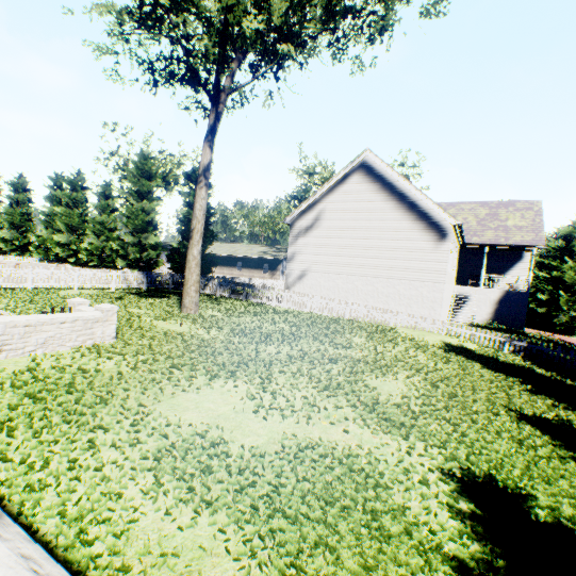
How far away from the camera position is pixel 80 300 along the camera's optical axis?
31.2ft

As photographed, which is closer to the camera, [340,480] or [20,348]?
[340,480]

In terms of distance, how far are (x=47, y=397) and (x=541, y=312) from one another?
43.8m

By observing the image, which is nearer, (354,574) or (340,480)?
(354,574)

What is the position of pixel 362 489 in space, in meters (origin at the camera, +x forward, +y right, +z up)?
(4.47, 0.97, -2.65)

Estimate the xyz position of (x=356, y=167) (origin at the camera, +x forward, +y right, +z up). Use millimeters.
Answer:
(22209, 4286, 7642)

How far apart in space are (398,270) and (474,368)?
977 centimetres

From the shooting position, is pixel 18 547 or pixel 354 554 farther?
pixel 354 554

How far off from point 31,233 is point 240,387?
166ft

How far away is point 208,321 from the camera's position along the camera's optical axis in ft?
45.3

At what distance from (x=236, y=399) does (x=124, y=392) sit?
2.08 m

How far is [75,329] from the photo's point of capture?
323 inches

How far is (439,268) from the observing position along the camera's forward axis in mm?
19941

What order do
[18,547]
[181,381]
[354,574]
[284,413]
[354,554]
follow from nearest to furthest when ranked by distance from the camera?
[18,547] < [354,574] < [354,554] < [284,413] < [181,381]

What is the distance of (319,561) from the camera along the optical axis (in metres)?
3.24

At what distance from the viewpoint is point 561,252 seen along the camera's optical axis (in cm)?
3606

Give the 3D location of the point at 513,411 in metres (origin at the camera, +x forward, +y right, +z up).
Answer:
(8.84, 5.66, -3.12)

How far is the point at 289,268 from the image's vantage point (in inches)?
960

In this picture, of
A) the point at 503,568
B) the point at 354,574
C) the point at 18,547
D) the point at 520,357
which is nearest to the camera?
the point at 18,547

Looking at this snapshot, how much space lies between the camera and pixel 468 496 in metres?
4.96

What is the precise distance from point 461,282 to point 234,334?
1003 inches

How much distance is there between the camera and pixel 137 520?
3262mm

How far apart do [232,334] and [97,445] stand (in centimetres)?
769
